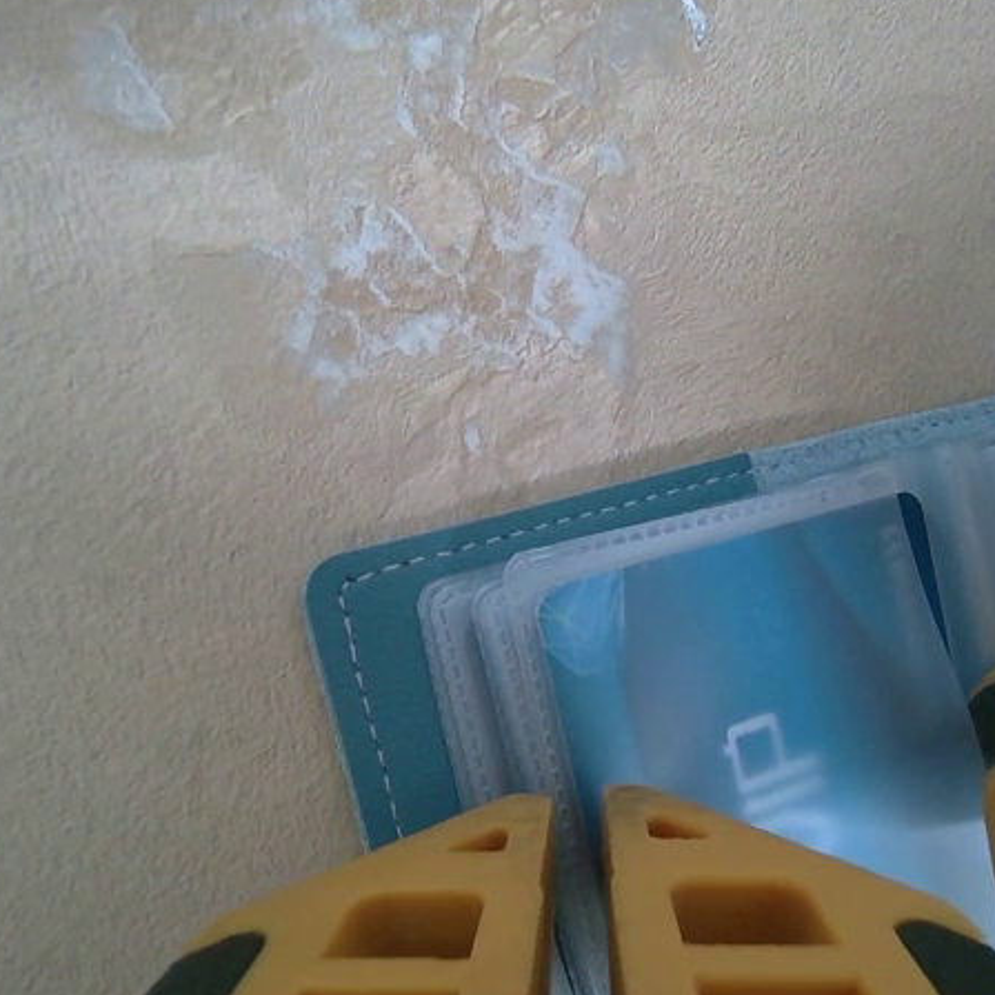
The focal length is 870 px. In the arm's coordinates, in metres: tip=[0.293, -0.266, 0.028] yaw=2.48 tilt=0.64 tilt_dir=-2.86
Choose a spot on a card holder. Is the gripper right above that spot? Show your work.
Card holder: at (363, 651)
Spot straight below the gripper: (567, 824)
Error right in the image ~ -0.021 m
Error up in the image ~ 0.019 m
Image right, in the arm's axes = (cos(yaw), sin(yaw)) = (cos(2.48), sin(2.48)) = (-0.789, 0.614)
Image up, in the arm's axes = (-sin(yaw), cos(yaw)) = (-0.614, -0.789)
Move = error right * image right + error up * image up = -0.021 * (-0.789, 0.614) + 0.019 * (-0.614, -0.789) = (0.005, -0.028) m
Target = tip + move = (0.293, -0.266) + (0.005, -0.028) = (0.298, -0.294) m
Length of the move = sqrt(0.005**2 + (-0.028)**2) = 0.028 m
Lined up (within 0.02 m)? 0.028 >= 0.02, so no
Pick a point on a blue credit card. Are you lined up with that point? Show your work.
Blue credit card: at (751, 651)
Spot straight below the gripper: (567, 824)
Error right in the image ~ 0.024 m
Error up in the image ~ 0.018 m
Image right, in the arm's axes = (cos(yaw), sin(yaw)) = (cos(2.48), sin(2.48)) = (-0.789, 0.614)
Image up, in the arm's axes = (-sin(yaw), cos(yaw)) = (-0.614, -0.789)
Move = error right * image right + error up * image up = 0.024 * (-0.789, 0.614) + 0.018 * (-0.614, -0.789) = (-0.030, 0.001) m
Target = tip + move = (0.293, -0.266) + (-0.030, 0.001) = (0.263, -0.265) m
Length of the move = sqrt((-0.030)**2 + 0.001**2) = 0.030 m
Lined up (within 0.02 m)? 0.030 >= 0.02, so no
